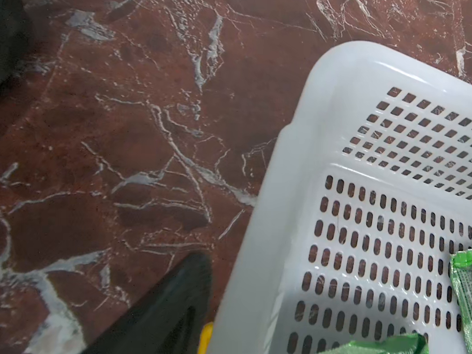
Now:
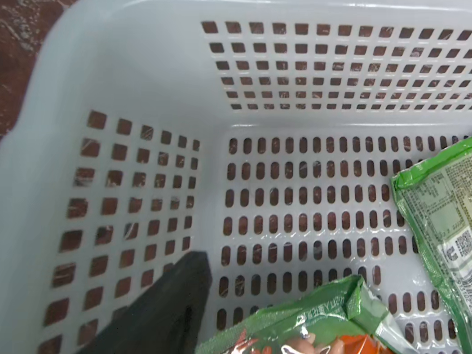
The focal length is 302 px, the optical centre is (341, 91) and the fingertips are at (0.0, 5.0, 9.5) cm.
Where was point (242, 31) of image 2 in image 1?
[411, 102]
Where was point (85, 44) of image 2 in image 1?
[333, 78]
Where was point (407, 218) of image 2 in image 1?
[458, 296]
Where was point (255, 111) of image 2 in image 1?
[356, 159]
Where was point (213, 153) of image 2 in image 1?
[313, 183]
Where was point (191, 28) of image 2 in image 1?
[382, 89]
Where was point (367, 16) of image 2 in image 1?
out of view
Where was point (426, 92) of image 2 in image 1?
out of view
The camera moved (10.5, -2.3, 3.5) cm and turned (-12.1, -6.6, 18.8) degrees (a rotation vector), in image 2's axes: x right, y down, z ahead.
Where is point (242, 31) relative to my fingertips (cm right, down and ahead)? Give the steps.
Match in image 1: (411, 102)
Lens distortion: small
Without the rotation = (411, 102) rotated by (12.1, 6.6, -18.8) degrees = (439, 7)
Shift in x = 439 - 242 = 197 px
Pixels from centre = 439 - 341 = 98 px
Depth = (focal length * move right - pixels from centre * move ahead) / shift = (302 * 10.5 - 98 * 3.5) / 197 = (3171 - 343) / 197 = 2828 / 197 = 14.4 cm
Right of the camera ~ -4.8 cm
Down from the camera ~ -2.7 cm
From the fingertips = (right, down, depth) - fingertips = (-4.8, -2.7, 14.4) - (0.0, 5.0, 9.5) = (-4.8, -7.7, 4.9) cm
Between the fingers? no
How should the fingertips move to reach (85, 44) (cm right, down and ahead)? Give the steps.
Match in image 1: (333, 78)
Lens distortion: small
Without the rotation = (333, 78) rotated by (12.1, 6.6, -18.8) degrees = (353, 11)
Shift in x = 353 - 85 = 268 px
Pixels from centre = 353 - 341 = 12 px
Depth = (focal length * move right - pixels from centre * move ahead) / shift = (302 * 10.5 - 12 * 3.5) / 268 = (3171 - 42) / 268 = 3129 / 268 = 11.7 cm
Right of the camera = (x - centre x) * depth / focal length = (85 - 341) * 11.7 / 302 = -9.9 cm
Down from the camera = (y - centre y) * depth / focal length = (44 - 91) * 11.7 / 302 = -1.8 cm
From the fingertips = (right, down, depth) - fingertips = (-9.9, -1.8, 11.7) - (0.0, 5.0, 9.5) = (-9.9, -6.8, 2.2) cm
Between the fingers? no
